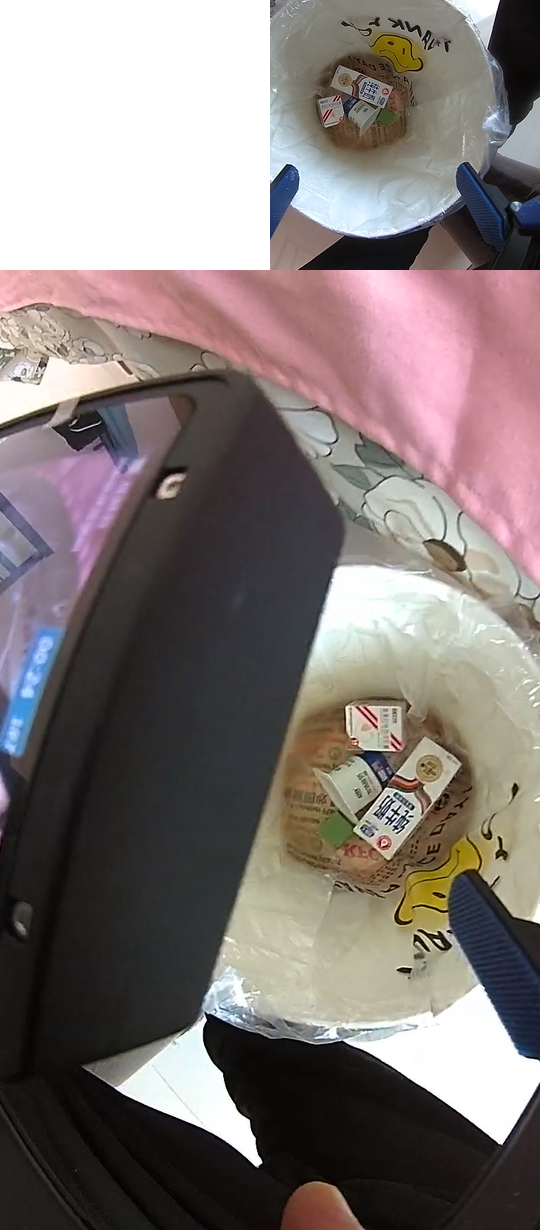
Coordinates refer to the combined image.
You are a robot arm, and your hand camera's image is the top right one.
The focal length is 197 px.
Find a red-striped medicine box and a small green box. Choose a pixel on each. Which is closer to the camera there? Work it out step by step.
Red-striped medicine box: at (330, 112), depth ≈ 37.8 cm
Small green box: at (386, 117), depth ≈ 41.7 cm
Compare the depths: 37.8 < 41.7
Closer: red-striped medicine box
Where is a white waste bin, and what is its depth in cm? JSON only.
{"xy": [300, 26], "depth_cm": 17.5}
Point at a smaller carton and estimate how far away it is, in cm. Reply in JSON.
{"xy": [361, 114], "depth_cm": 39.6}
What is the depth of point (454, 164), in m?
0.198
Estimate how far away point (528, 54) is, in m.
0.189
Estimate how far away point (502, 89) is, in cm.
16.3
